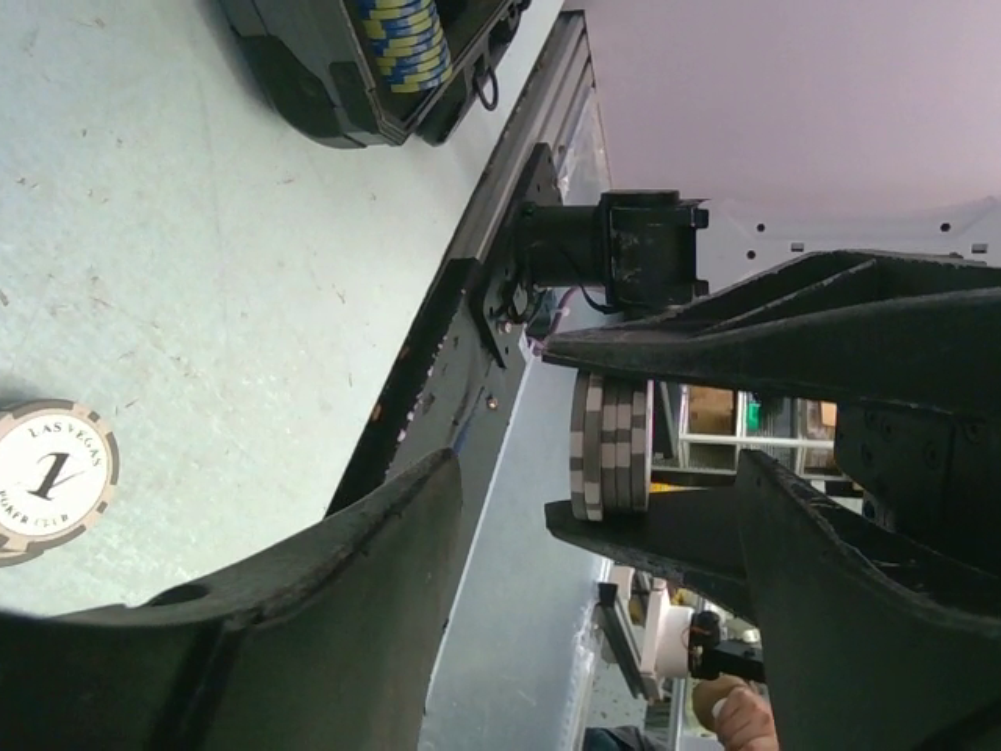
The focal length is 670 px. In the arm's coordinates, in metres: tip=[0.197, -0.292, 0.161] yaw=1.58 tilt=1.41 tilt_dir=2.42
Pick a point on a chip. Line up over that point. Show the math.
Chip: at (35, 473)
Going straight down, the gripper lands at: (595, 457)
Error right in the image ≈ -0.012 m
Error up in the image ≈ -0.008 m
Image right, in the arm's axes = (cos(yaw), sin(yaw)) = (cos(1.58), sin(1.58)) = (-0.009, 1.000)
Image up, in the arm's axes = (-sin(yaw), cos(yaw)) = (-1.000, -0.009)
Move = error right × image right + error up × image up = -0.012 × (-0.009, 1.000) + (-0.008) × (-1.000, -0.009) = (0.008, -0.012) m
New position = tip + move = (0.197, -0.292) + (0.008, -0.012) = (0.205, -0.304) m
Length of the move = √(0.008² + (-0.012)²) = 0.014 m
Lined up to begin with (within 0.02 m)? 0.014 < 0.02, so yes
